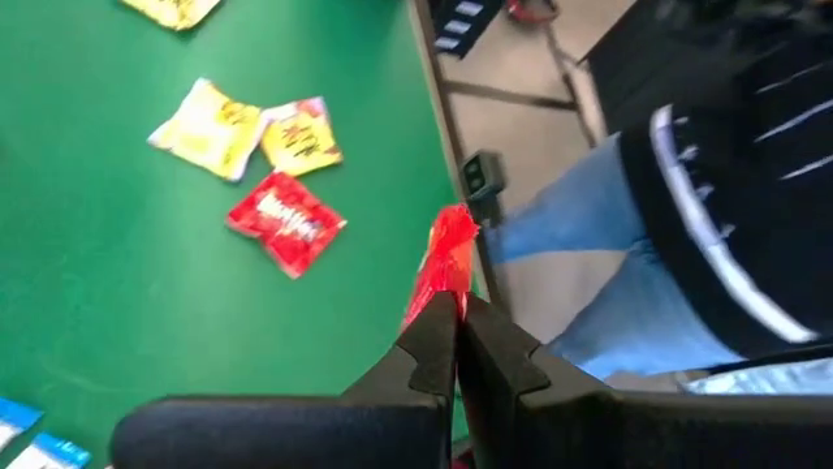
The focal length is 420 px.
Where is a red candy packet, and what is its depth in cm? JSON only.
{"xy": [281, 215], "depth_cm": 38.4}
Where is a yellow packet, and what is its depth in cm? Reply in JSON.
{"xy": [212, 132], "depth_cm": 38.3}
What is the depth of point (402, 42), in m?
0.554
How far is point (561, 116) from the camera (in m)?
2.106
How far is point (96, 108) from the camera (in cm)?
35.4
